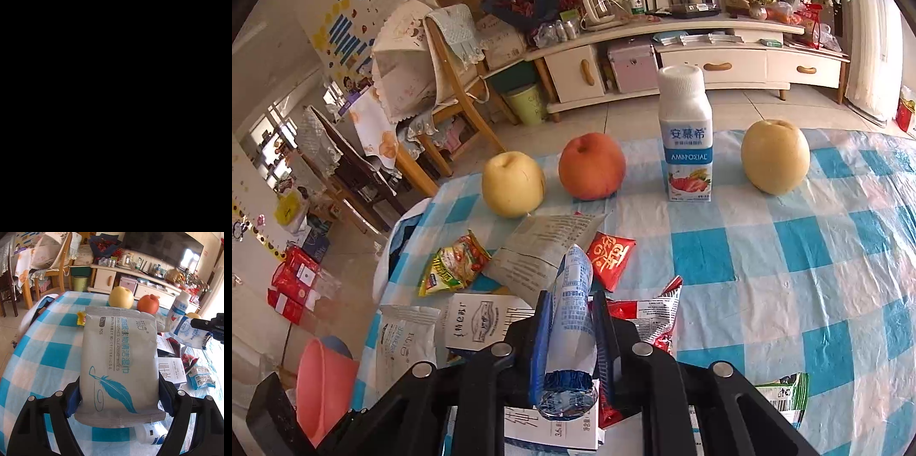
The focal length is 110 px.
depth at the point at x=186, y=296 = 0.256m
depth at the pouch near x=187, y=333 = 0.161m
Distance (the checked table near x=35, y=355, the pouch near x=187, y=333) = 0.298m
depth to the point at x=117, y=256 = 1.061m
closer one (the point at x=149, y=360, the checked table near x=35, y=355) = the point at x=149, y=360
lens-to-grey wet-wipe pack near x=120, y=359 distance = 0.098m
